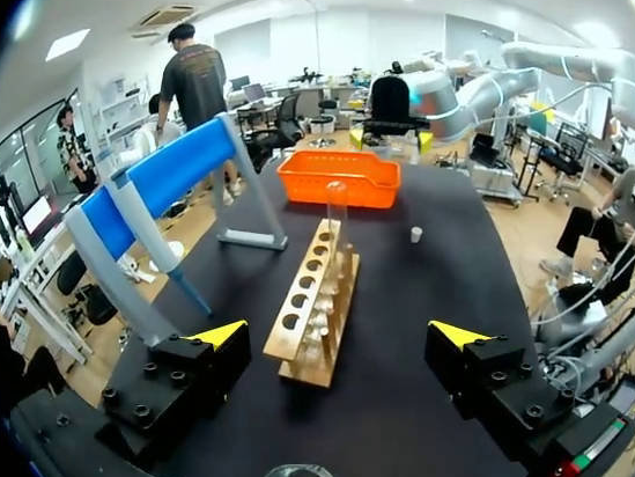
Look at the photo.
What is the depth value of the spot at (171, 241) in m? 1.842 metres.
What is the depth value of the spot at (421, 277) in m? 0.402 metres.
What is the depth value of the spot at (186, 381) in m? 0.058 metres.
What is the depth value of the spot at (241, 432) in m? 0.230 metres.
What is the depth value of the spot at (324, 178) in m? 0.547 metres.
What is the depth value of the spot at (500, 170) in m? 1.711 metres.
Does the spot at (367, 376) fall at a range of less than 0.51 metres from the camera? Yes.
